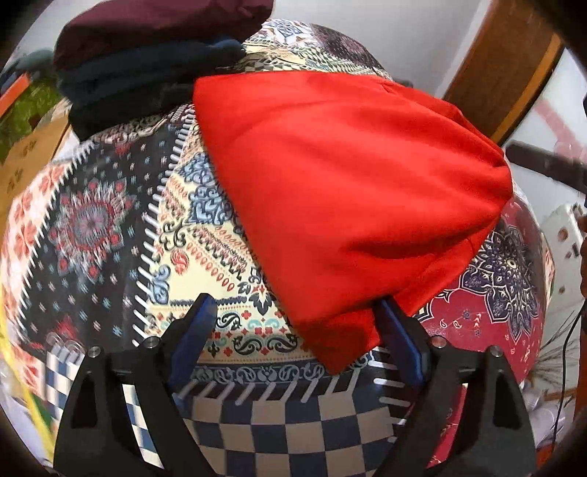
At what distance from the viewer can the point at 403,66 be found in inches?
50.54

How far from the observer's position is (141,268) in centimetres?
14.3

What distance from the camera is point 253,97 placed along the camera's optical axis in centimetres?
14.4

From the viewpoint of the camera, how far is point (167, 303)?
134 millimetres

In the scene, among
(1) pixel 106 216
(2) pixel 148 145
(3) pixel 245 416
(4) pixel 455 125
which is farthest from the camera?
(2) pixel 148 145

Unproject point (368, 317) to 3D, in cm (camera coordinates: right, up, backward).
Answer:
(4.0, -4.2, -11.1)

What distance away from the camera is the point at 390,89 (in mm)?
167

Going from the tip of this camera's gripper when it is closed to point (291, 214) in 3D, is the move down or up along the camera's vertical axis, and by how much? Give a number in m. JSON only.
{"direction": "up", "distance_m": 0.047}

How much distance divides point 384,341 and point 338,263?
46mm

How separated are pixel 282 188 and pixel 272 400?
4.66 inches

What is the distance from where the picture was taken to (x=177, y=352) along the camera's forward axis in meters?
0.069

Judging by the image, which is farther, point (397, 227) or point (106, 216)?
point (106, 216)

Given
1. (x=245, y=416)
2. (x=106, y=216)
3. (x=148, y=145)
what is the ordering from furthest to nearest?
(x=148, y=145), (x=106, y=216), (x=245, y=416)

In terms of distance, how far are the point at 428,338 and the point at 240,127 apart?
15.8 centimetres

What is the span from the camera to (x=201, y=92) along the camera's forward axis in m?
0.166

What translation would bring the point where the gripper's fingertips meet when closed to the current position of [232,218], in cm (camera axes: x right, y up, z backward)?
(-4.6, 5.0, -3.5)

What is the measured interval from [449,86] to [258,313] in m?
2.395

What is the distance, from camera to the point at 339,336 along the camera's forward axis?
0.109 meters

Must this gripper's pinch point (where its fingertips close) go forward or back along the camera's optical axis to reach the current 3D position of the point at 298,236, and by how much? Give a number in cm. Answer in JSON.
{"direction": "back", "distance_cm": 2.1}

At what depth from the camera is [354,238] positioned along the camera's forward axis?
0.099 meters

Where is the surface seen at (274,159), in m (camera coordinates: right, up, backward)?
(-0.011, 0.043, -0.120)

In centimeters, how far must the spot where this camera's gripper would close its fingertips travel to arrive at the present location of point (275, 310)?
1.6

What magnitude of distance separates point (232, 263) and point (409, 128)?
14.9 centimetres

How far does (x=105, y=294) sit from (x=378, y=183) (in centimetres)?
20.9

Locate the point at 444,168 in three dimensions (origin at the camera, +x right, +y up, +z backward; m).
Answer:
(0.091, 0.042, -0.111)

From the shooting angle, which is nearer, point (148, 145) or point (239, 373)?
point (239, 373)
